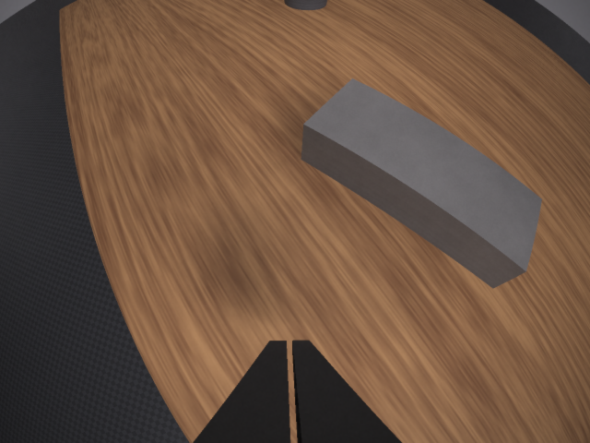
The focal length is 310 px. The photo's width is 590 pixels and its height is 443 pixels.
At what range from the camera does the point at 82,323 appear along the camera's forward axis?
2.325ft

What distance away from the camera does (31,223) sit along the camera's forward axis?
2.755 feet

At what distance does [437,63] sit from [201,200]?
0.806ft

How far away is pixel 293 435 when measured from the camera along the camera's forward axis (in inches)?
4.62

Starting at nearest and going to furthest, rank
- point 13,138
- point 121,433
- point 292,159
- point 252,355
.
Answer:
point 252,355 < point 292,159 < point 121,433 < point 13,138

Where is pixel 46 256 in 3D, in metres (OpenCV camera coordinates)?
(-0.832, 0.117, 0.791)

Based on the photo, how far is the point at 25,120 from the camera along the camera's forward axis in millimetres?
1090

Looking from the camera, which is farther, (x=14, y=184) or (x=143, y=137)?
(x=14, y=184)

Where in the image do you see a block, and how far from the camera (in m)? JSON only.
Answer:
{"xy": [425, 180], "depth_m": 0.143}

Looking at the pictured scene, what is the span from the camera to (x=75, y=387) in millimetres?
623

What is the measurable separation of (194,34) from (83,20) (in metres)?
0.230

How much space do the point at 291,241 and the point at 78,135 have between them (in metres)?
0.188

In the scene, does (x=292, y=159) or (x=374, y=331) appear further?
(x=292, y=159)

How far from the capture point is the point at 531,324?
0.460ft

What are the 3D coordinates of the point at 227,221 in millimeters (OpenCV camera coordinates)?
(-37, 0, 164)

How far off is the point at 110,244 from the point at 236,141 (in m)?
0.101

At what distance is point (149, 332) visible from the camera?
0.135m

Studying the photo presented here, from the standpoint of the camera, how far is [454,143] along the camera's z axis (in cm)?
15.6
